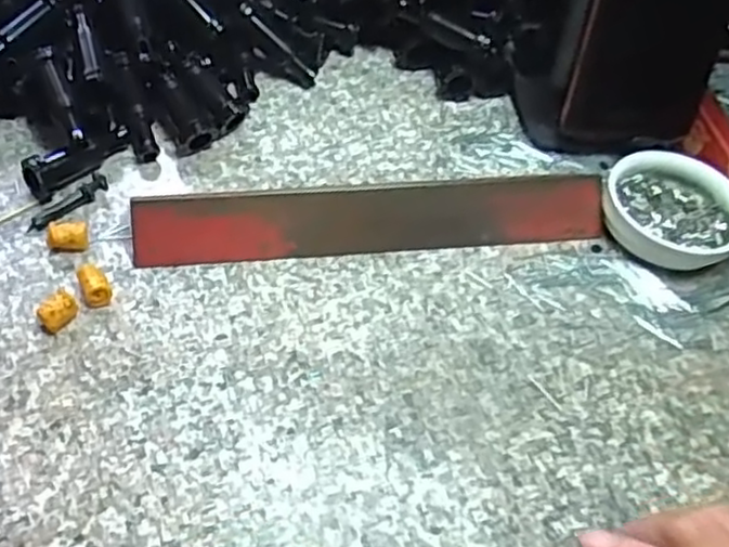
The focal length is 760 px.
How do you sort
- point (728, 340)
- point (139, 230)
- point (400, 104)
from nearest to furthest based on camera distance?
point (139, 230)
point (728, 340)
point (400, 104)

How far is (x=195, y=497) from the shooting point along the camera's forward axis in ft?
1.059

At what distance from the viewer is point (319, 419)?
0.357m

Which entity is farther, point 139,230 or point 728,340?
point 728,340

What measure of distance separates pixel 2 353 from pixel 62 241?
67 millimetres

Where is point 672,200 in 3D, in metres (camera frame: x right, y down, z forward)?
(0.172, -0.043, 0.481)

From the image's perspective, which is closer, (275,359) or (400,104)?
(275,359)

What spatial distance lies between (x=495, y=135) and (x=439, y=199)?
9.5cm

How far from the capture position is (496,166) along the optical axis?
487mm

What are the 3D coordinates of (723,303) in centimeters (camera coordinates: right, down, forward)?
(18.3, 1.5, 44.6)

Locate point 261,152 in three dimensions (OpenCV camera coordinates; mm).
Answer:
(-64, -74, 457)

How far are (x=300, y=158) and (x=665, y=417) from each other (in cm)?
23.3

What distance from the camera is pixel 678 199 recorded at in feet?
1.578

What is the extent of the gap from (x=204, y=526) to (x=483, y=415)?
0.141 metres

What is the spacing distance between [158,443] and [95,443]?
0.092ft

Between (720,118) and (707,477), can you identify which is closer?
(707,477)

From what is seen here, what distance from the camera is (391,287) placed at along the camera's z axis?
1.354 feet

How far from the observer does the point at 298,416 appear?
356 mm

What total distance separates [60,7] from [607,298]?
0.358 meters

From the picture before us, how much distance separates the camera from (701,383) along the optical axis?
0.415m

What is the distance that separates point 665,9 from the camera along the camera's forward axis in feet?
2.245

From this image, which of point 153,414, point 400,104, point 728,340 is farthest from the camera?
point 400,104

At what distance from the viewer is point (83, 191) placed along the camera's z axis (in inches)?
15.73
